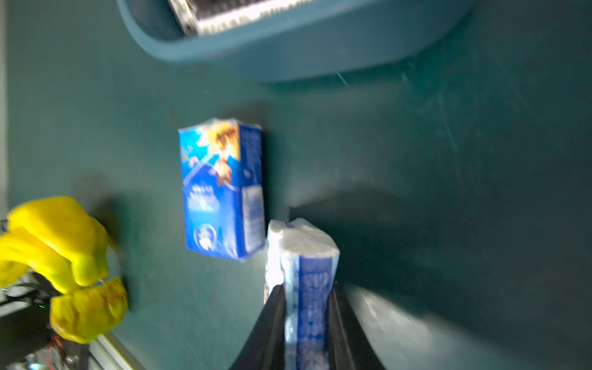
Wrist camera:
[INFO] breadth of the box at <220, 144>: 2 inches
